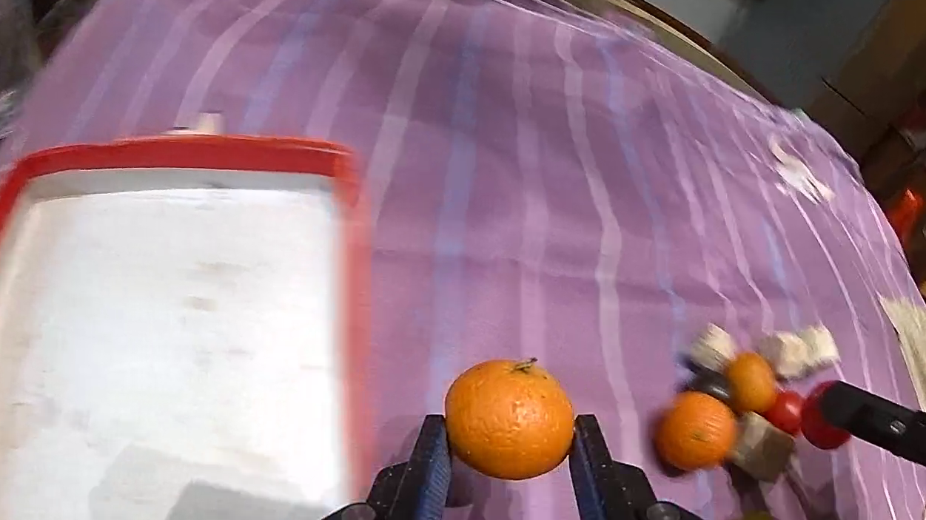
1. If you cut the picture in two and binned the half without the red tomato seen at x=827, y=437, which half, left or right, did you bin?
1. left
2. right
1
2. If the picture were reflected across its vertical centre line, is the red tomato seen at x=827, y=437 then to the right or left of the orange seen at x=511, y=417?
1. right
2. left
2
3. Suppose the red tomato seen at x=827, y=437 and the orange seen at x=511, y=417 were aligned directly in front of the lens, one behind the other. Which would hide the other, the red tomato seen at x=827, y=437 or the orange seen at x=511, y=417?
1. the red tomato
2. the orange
2
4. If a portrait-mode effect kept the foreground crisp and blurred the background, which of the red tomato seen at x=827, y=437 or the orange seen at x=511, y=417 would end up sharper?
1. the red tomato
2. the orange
2
